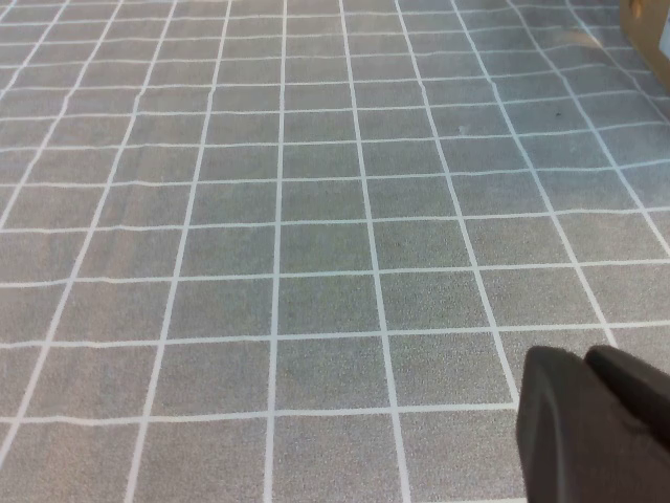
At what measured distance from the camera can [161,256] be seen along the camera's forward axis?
1.048 feet

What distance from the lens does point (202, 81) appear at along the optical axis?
1.493 feet

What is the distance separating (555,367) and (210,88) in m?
0.39

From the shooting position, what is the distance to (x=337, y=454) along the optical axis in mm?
236

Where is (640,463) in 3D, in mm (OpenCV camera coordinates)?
(35, 22, 72)

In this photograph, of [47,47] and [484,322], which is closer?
[484,322]

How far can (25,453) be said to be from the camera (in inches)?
9.38

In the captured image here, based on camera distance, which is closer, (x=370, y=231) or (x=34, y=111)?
(x=370, y=231)

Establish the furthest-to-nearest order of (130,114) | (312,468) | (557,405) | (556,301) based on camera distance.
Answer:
(130,114) > (556,301) > (312,468) > (557,405)

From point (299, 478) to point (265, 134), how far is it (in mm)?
237

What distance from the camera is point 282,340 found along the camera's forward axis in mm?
277

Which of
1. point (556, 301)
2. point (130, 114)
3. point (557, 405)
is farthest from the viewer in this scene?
point (130, 114)

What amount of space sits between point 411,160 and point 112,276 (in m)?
0.18

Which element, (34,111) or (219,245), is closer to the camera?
(219,245)

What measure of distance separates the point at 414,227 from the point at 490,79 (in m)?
0.18

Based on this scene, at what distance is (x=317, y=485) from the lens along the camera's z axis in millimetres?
227

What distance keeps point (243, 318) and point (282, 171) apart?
0.382ft

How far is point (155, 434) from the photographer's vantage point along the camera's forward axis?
24.3 cm

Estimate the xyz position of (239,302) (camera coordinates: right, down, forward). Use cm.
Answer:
(-4.3, 1.7, 29.5)

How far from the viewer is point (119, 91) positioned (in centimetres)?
44.5

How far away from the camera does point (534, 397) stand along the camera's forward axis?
98mm

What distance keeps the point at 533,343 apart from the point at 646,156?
0.17m

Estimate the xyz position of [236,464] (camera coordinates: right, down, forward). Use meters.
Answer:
(-0.035, 0.073, 0.234)
